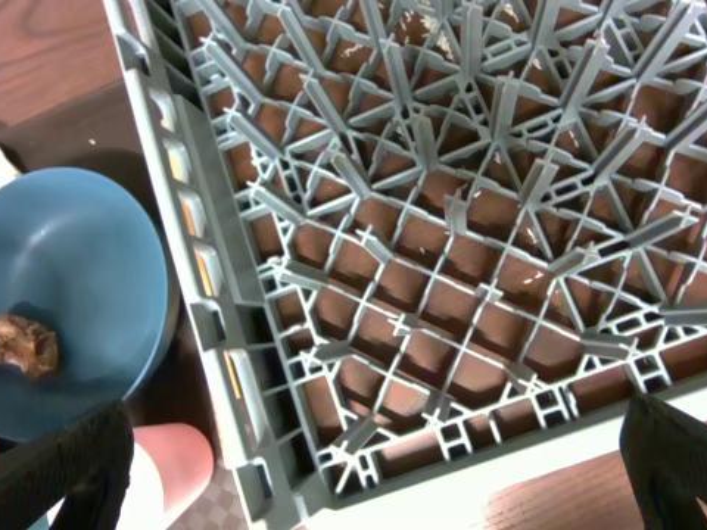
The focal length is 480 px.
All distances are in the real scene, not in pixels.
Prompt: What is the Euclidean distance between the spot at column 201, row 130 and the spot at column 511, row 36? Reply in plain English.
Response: Around 9.6 in.

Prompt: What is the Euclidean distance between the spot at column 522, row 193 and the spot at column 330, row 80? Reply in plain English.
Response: Around 6.8 in.

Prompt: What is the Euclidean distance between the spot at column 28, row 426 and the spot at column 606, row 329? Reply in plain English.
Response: Around 16.5 in.

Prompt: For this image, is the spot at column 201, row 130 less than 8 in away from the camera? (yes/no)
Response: No

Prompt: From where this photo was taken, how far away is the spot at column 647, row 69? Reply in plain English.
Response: About 12.1 in from the camera.

